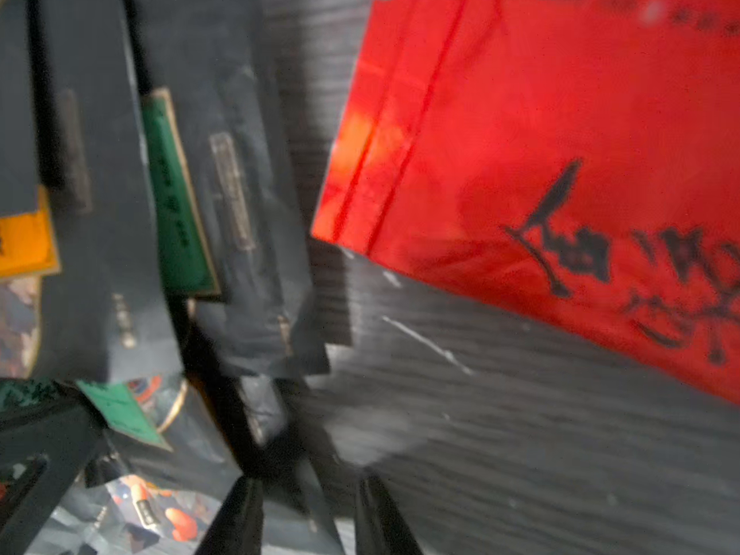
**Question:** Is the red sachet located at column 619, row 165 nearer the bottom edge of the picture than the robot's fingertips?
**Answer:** no

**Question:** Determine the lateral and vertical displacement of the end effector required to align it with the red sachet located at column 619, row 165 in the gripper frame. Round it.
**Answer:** 4 centimetres right, 8 centimetres up

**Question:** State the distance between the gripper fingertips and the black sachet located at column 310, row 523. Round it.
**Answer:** approximately 1 centimetre

